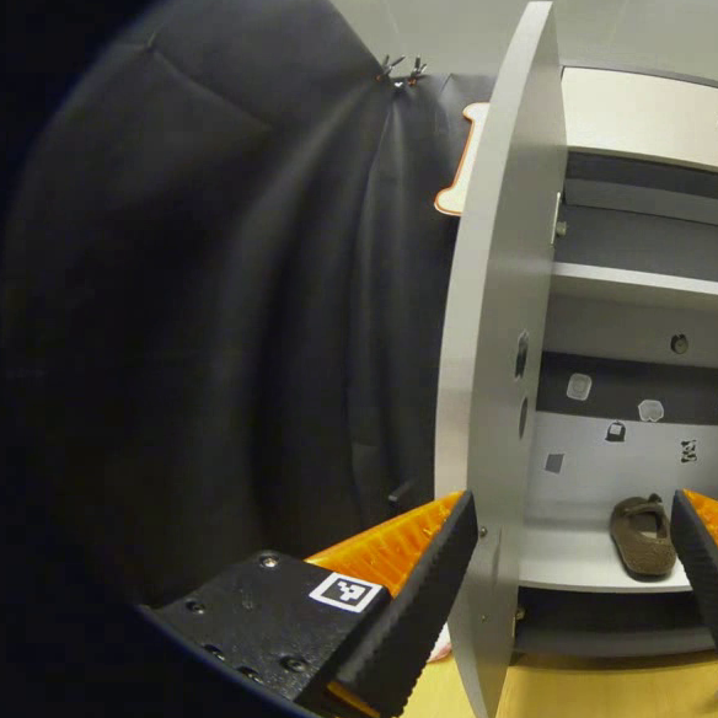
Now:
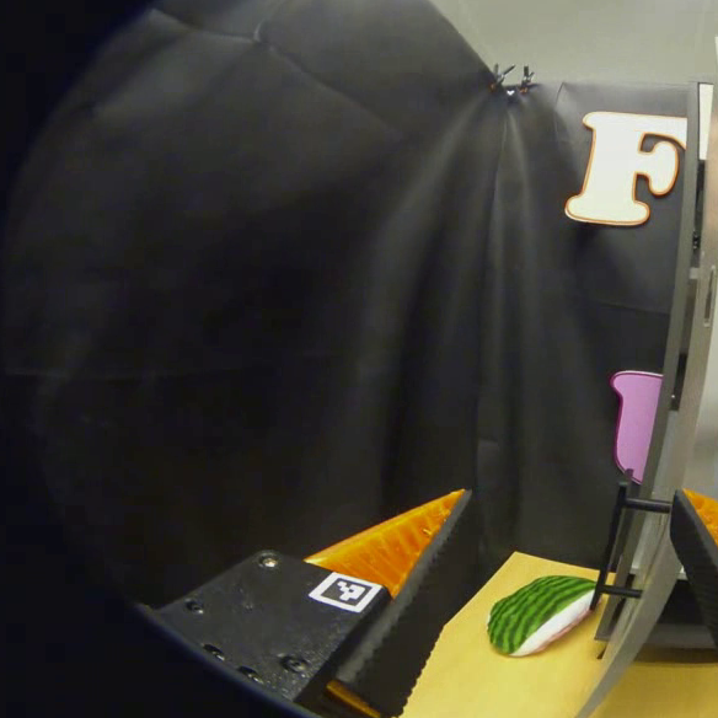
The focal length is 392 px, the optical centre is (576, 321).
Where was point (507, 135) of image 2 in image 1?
[388, 128]
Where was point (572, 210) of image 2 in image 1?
[441, 203]
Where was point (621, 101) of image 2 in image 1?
hidden
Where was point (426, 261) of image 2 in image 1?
[285, 257]
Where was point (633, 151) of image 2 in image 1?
hidden
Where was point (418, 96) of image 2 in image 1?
[292, 88]
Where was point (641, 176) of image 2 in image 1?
hidden
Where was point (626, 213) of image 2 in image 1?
hidden
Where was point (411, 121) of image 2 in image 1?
[281, 113]
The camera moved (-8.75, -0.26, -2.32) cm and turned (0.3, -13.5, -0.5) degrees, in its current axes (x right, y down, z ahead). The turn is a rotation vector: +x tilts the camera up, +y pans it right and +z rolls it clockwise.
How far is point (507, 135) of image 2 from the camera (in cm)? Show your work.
In image 1: (388, 128)
Lens distortion: too large to triangulate
Estimated depth ≈ 88.5 cm
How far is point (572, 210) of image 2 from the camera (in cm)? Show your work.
In image 1: (441, 203)
Lens distortion: too large to triangulate
Estimated depth ≈ 82.5 cm
